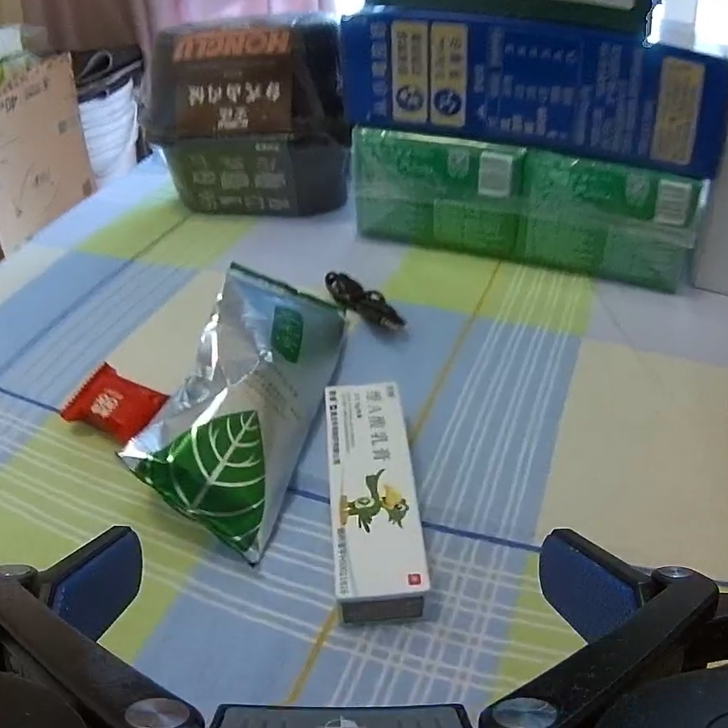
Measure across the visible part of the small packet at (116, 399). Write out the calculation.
Actual size: about 3.4 cm
Edge pixels: (100, 430), (127, 378)
Size in the image = sqrt((127 - 100)^2 + (430 - 378)^2) = 59 px
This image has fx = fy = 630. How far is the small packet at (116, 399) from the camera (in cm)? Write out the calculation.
Depth = focal length * actual size / size in the image = 630 * 3.4 / 59 = 36.3 cm
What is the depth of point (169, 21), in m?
1.353
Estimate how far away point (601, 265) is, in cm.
43.6
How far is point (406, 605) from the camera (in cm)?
24.6
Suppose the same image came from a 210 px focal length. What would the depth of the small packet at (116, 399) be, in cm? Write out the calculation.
Depth = focal length * actual size / size in the image = 210 * 3.4 / 59 = 12.1 cm
